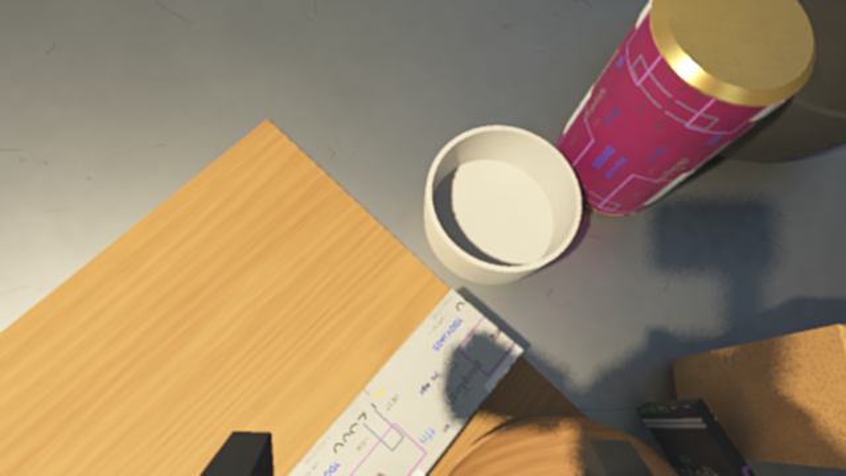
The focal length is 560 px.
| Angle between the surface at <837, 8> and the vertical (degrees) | 12 |
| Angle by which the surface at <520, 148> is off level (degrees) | 86 |
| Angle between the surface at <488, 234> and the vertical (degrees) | 90 |
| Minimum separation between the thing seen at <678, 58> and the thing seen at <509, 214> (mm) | 10 |
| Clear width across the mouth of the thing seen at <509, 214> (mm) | 72 |
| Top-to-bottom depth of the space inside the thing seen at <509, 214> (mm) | 30 |
